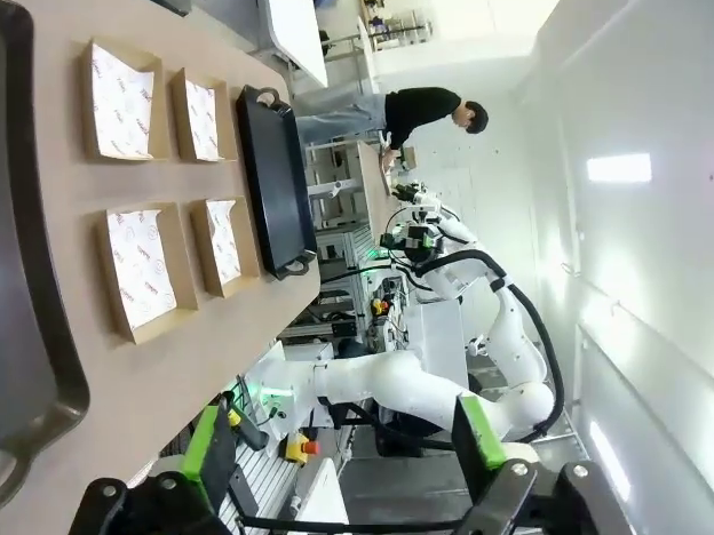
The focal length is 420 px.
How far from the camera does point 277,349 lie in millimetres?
1066

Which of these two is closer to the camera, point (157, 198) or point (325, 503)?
point (157, 198)

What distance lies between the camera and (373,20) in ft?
13.26

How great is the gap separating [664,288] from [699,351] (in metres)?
0.54

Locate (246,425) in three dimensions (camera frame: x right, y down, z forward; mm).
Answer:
(-236, 338, 821)

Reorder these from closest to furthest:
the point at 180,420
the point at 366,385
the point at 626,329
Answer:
the point at 180,420
the point at 366,385
the point at 626,329

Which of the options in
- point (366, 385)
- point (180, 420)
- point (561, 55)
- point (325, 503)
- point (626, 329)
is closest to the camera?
point (180, 420)

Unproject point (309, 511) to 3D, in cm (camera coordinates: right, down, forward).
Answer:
(-13.2, 68.3, 101.7)

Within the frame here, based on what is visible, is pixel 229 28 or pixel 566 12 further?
pixel 566 12

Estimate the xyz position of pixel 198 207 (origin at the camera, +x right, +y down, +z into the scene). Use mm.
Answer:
(-224, -86, 555)

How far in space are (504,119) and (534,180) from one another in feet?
2.63

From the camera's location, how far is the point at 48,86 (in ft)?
1.00

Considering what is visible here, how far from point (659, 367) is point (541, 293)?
2527mm

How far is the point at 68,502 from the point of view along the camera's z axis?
268 millimetres

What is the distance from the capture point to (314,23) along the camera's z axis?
1427mm

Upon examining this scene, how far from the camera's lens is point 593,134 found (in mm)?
2910

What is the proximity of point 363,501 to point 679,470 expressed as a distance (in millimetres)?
2845

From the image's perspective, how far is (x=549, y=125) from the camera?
375.9 cm

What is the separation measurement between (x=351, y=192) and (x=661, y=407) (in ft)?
8.69

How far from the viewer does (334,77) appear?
3736mm

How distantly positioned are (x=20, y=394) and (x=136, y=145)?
0.32 metres

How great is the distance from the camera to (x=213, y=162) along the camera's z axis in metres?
0.63

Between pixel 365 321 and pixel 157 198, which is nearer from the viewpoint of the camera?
pixel 157 198
